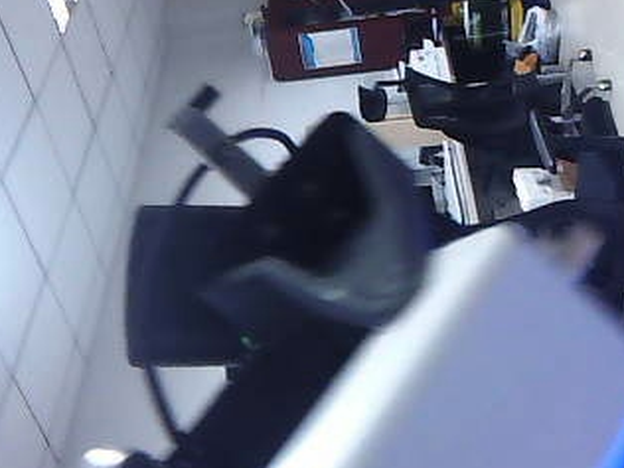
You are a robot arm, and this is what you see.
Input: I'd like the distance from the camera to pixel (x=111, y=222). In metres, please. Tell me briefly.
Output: About 5.15 m from the camera.
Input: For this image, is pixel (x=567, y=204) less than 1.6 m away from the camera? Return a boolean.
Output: False
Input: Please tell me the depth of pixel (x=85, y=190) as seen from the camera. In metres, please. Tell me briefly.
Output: I'd estimate 4.79 m.
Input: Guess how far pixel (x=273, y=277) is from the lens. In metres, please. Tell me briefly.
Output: Approximately 0.24 m.
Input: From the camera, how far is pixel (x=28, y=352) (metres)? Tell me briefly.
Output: Roughly 4.08 m from the viewpoint.
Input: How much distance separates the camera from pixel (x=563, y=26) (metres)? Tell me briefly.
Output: That's 4.82 m.
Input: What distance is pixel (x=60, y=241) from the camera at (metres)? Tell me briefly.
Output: It's about 4.45 m away.
